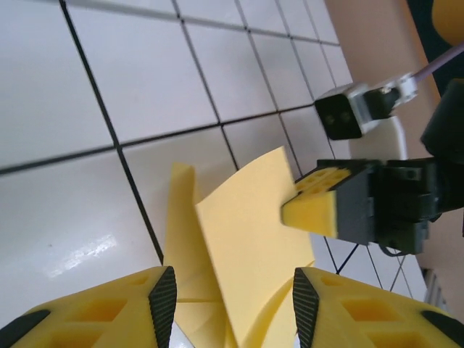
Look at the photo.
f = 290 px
Input: lateral offset of the paper @ <250, 240> from the gripper fingers?
Output: right by 1.1 cm
Input: how much further forward from the jaw tips to the paper @ <250, 240>
a) 12.2 cm
b) 8.1 cm
Output: b)
